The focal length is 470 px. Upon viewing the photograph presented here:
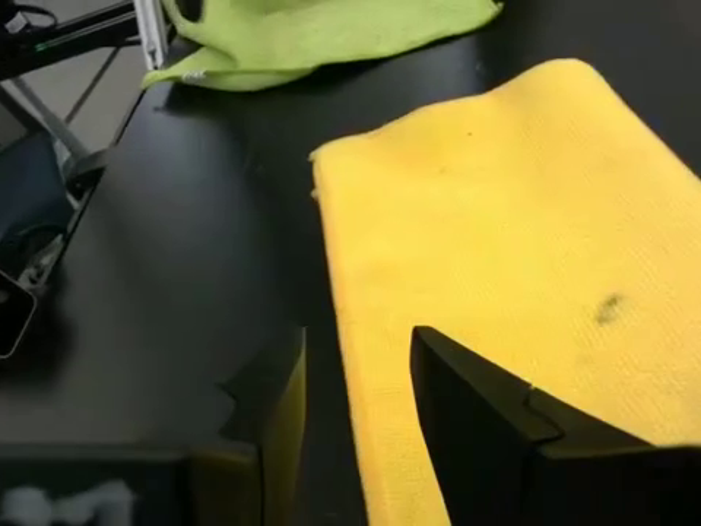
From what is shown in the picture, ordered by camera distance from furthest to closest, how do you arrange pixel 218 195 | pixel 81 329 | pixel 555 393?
pixel 218 195 > pixel 81 329 > pixel 555 393

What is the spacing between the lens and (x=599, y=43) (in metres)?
0.290

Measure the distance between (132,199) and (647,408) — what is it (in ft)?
0.982

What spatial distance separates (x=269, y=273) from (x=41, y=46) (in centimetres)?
54.1

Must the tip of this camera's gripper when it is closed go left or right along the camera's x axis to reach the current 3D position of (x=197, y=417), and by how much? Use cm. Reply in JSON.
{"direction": "left", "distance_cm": 2.2}

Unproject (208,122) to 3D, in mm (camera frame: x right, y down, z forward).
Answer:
(-109, -107, 349)

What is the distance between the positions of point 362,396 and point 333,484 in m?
0.033

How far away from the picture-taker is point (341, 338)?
0.655 ft

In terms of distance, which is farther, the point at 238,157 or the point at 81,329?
the point at 238,157

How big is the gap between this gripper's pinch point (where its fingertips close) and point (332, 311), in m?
0.103

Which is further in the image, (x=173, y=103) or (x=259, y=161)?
(x=173, y=103)

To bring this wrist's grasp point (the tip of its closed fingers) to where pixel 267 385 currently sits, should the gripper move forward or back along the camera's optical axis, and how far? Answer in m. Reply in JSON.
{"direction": "back", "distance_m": 0.036}

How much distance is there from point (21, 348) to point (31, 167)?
111.0 centimetres

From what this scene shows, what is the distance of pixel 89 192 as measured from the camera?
329mm

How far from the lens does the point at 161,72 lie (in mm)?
390

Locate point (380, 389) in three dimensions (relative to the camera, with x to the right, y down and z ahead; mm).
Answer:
(11, 48, 181)

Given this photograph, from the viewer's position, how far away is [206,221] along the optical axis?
275 mm

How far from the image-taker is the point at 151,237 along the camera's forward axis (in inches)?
10.95

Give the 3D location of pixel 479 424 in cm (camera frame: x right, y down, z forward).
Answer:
(1.9, 2.5, 7.3)

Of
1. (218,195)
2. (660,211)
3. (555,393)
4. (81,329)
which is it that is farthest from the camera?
(218,195)

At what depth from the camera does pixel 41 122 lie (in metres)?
1.196

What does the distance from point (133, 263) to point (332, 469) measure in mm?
172

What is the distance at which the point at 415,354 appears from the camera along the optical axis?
0.335 feet

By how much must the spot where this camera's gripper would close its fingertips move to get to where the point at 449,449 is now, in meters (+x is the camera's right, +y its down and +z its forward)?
(0.016, 0.014, -0.025)

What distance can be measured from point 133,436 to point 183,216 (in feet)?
0.446

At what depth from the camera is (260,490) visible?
0.189 feet

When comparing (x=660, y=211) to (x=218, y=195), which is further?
(x=218, y=195)
